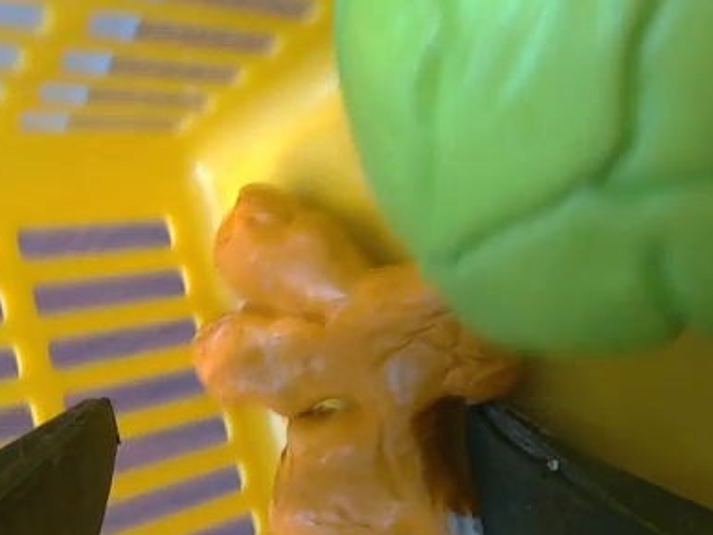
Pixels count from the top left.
> What is the Euclidean distance between pixel (33,532) and pixel (10,361)? Report lengths in millimetres. Number only.
88
> Depth of pixel (98,409) from the viewer? Report lengths in millimetres. Number only.
129
> Given pixel (33,532) and pixel (10,361), return the one closer to the camera.
pixel (33,532)
> Pick the nearer of pixel (328,177) and pixel (324,392).
pixel (324,392)
> What's the spatial distance between pixel (339,116) and pixel (98,409)? Report lengths in millimetres. Number only.
84
